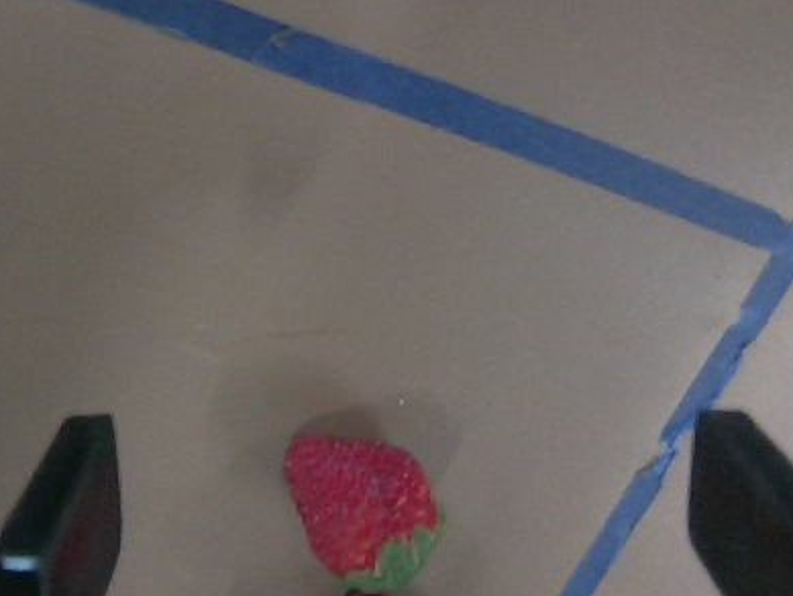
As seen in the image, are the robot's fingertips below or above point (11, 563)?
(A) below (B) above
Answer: B
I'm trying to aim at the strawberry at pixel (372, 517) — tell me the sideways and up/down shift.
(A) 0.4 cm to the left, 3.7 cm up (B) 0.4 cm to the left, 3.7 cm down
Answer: B
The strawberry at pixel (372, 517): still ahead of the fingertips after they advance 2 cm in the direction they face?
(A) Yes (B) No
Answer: A
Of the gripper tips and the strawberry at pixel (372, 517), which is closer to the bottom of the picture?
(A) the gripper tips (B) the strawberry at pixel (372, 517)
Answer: B
